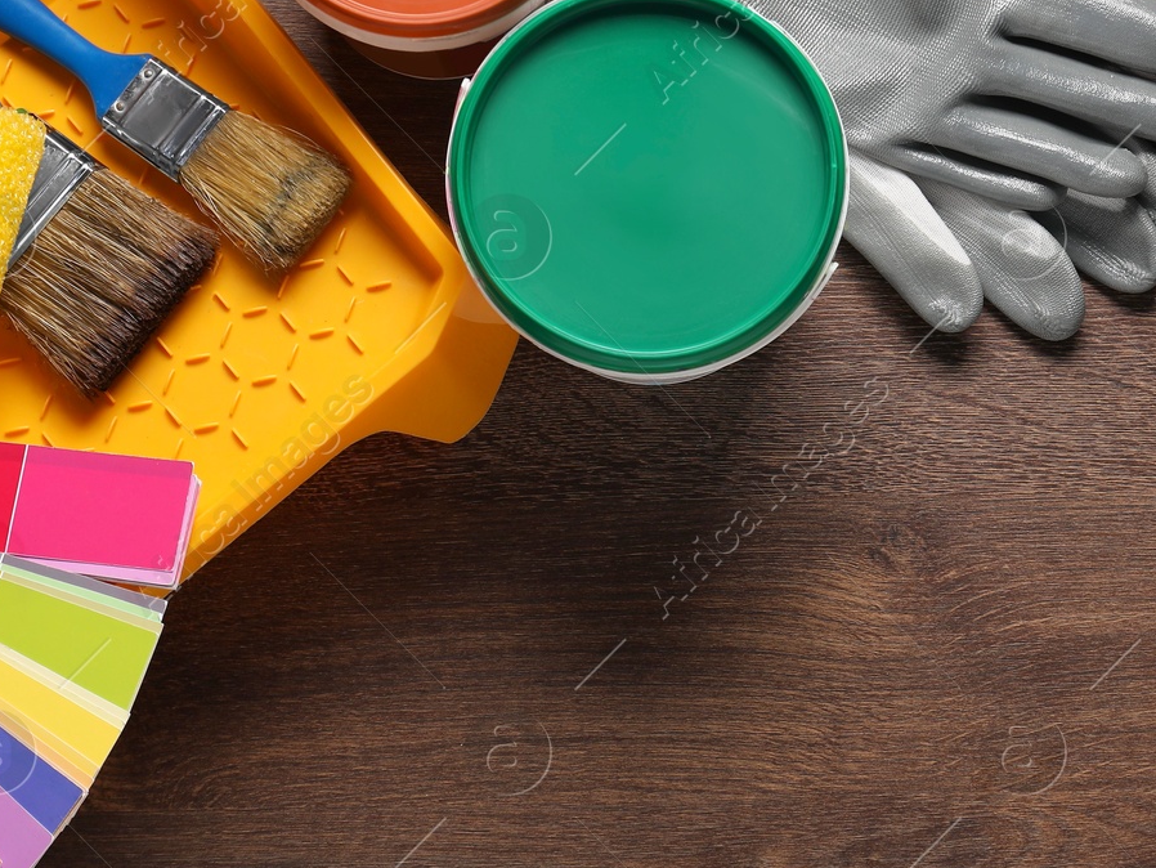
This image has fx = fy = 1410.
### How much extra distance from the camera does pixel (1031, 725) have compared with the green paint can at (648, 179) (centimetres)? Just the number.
10.1

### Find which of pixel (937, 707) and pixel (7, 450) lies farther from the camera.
pixel (937, 707)

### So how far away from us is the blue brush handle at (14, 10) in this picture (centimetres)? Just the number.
51.0

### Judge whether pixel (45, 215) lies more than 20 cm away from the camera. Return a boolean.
true

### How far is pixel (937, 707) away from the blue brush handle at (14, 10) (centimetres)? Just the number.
44.4

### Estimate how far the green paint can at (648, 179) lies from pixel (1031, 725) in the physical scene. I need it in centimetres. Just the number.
28.0

